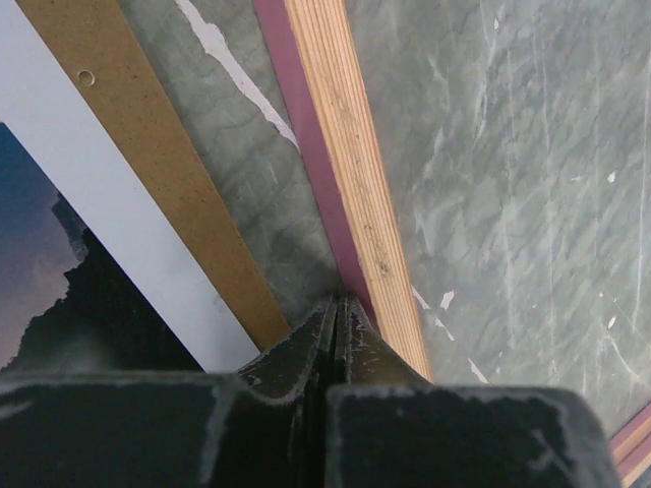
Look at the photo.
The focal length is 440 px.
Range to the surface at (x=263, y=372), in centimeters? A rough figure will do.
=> Close to 8 centimeters.
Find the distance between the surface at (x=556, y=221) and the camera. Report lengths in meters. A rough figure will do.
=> Close to 0.20 meters.
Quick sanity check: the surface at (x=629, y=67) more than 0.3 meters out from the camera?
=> No.
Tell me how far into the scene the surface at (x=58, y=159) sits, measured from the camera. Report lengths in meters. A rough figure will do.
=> It's roughly 0.10 meters from the lens.
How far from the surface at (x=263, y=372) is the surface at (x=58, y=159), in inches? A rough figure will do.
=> roughly 3 inches
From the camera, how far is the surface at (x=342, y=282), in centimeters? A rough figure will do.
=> About 15 centimeters from the camera.
